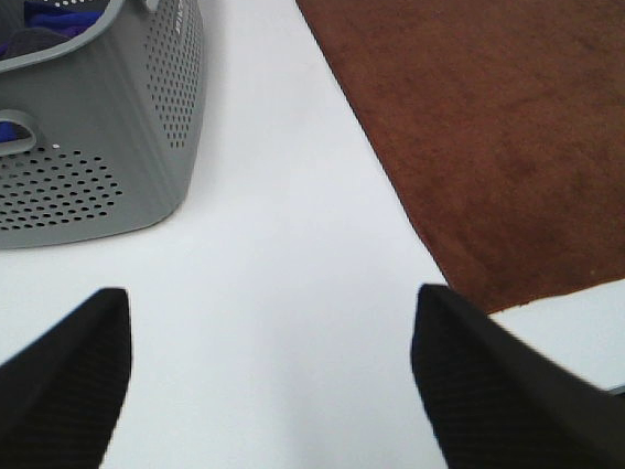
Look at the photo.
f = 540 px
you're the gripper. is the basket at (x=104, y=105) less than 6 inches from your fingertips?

Nope.

